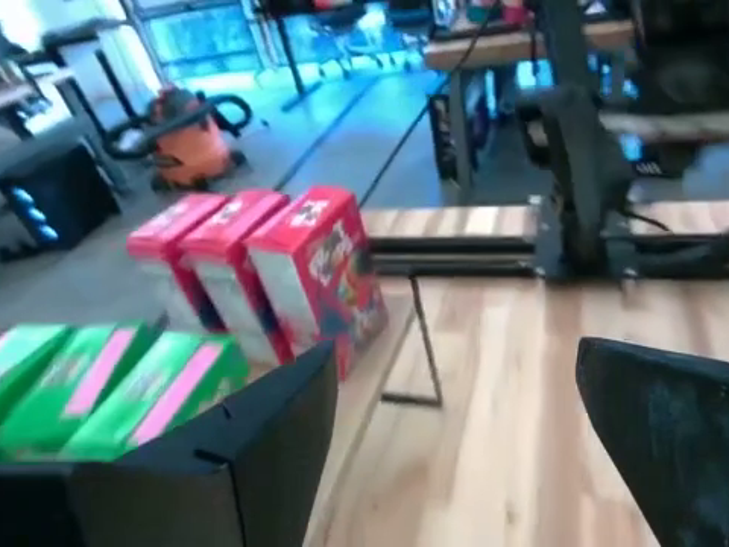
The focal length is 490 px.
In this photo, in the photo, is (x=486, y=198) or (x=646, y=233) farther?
(x=486, y=198)

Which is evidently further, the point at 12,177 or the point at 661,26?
the point at 12,177

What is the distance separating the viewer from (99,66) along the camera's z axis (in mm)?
3871

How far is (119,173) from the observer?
3.56 metres

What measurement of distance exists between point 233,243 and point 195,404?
0.12 m

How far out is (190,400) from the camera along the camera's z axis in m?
0.22

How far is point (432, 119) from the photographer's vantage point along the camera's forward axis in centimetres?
261.3

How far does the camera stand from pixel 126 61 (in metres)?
4.13

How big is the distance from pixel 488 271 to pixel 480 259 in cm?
2.5

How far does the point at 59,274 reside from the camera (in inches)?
114.57

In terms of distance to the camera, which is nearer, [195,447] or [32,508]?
[32,508]

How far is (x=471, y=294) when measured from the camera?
651mm

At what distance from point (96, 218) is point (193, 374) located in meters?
3.54

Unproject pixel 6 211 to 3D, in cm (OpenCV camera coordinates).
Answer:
(-225.5, -38.9, 331.0)

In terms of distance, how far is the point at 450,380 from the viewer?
0.54 meters

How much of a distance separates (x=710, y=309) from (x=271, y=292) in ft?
1.62

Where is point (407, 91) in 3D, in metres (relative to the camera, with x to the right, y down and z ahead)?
(0.376, -1.551, 4.195)
